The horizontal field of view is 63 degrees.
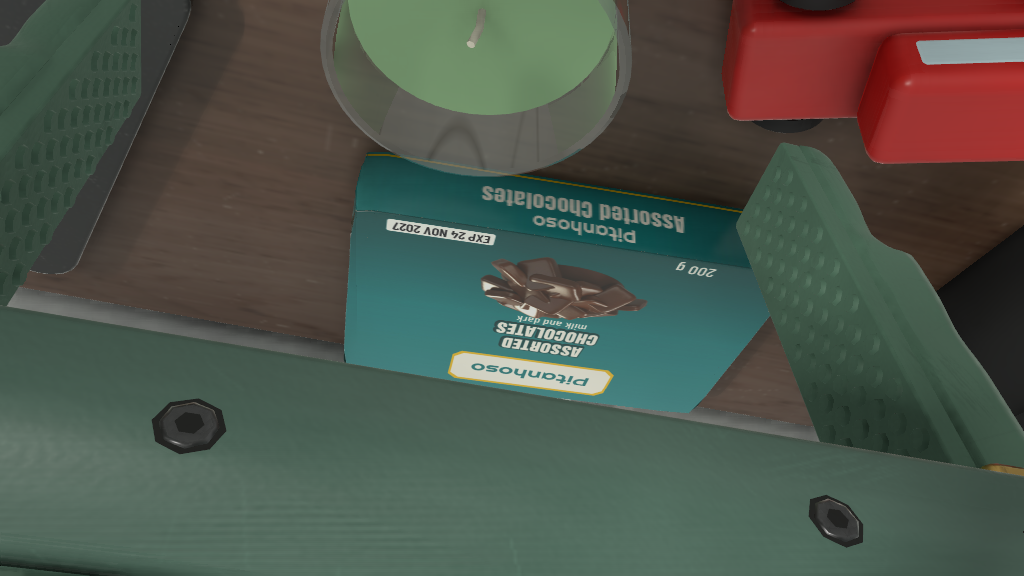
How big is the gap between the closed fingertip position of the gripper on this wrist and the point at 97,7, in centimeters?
6.1

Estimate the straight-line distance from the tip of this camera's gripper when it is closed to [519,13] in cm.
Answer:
9.5

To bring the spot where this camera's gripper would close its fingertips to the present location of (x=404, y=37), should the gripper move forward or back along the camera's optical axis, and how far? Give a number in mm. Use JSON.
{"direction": "forward", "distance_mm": 91}

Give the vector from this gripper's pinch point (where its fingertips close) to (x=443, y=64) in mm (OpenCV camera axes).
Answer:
(-13, -36, 98)

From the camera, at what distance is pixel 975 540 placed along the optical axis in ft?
0.233

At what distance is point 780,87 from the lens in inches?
11.23

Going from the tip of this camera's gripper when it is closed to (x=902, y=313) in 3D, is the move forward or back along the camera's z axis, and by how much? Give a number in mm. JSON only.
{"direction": "back", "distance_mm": 30}

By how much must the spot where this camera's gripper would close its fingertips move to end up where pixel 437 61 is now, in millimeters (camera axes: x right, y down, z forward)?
(-15, -36, 98)

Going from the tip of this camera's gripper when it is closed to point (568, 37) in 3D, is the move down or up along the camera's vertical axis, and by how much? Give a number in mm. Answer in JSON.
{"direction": "up", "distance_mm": 41}

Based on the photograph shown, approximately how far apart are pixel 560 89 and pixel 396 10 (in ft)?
0.175

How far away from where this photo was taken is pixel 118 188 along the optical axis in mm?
397

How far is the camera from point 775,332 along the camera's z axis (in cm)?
47.5

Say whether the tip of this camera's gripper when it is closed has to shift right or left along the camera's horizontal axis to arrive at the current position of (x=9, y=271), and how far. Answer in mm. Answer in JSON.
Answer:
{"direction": "left", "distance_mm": 53}

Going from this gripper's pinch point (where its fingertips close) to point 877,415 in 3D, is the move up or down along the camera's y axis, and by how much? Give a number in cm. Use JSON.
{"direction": "down", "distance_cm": 4.7}

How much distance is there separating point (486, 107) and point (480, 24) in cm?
3.6

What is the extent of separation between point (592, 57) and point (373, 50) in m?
0.063

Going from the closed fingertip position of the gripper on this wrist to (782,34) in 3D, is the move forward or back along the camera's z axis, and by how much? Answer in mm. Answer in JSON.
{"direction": "forward", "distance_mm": 119}

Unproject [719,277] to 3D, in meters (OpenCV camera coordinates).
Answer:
(0.092, -0.005, 0.376)

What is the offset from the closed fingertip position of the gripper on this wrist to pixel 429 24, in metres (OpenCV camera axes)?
(-0.016, -0.044, 0.087)

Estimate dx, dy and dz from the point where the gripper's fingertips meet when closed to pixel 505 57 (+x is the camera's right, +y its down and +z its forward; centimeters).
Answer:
(0.5, -3.7, 9.5)
